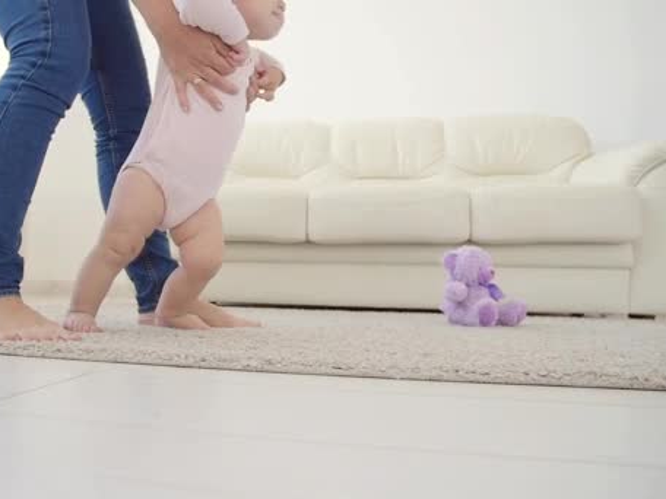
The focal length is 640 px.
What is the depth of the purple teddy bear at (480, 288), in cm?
161.5
